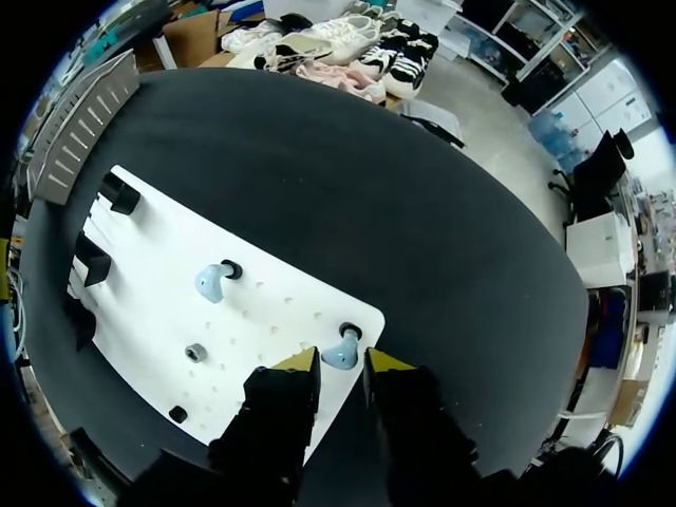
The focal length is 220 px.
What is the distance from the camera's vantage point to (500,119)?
1.293 metres

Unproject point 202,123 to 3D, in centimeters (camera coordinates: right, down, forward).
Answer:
(-13.0, -13.2, 14.5)

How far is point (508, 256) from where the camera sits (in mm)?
169

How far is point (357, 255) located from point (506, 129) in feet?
7.144

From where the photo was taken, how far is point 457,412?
14.2 cm

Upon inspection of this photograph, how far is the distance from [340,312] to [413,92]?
636mm

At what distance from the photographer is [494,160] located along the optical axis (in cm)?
117.3

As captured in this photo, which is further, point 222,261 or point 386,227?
point 386,227

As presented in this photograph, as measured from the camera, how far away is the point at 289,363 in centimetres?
8.9

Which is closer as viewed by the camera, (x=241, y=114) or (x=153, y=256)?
(x=153, y=256)

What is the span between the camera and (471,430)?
0.465ft

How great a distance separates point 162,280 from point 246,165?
105 mm

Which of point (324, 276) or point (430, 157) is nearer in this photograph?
point (324, 276)

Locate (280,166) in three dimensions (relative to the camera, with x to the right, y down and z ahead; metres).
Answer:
(-0.046, -0.073, 0.148)

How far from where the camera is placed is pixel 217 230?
0.421 feet

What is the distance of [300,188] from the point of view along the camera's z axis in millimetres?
148

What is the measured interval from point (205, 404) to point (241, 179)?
0.539 ft
